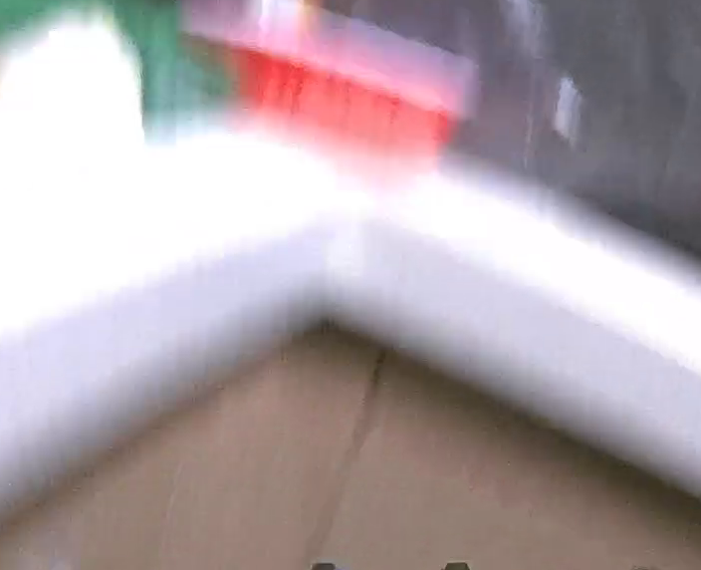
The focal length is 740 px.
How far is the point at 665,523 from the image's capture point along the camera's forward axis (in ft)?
1.021

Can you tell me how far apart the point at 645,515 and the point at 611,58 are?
26.5 cm

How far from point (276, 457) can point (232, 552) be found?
0.051 metres

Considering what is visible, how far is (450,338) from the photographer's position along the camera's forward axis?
31.8 cm

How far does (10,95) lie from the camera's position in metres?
0.269

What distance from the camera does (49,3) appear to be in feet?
0.881

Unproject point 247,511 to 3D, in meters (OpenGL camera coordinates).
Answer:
(-0.048, -0.102, -0.326)

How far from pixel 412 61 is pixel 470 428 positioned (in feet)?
0.803

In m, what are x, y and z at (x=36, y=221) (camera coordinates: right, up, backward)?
(-0.083, 0.019, -0.186)

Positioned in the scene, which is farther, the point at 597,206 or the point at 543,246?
the point at 597,206

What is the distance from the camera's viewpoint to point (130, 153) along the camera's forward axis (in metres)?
0.278

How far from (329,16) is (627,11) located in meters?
0.231

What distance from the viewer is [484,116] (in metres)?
0.455

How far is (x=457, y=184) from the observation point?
1.497ft

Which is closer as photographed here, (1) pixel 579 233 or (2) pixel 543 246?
(2) pixel 543 246

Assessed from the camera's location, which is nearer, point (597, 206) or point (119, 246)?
point (119, 246)

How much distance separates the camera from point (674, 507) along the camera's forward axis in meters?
0.308
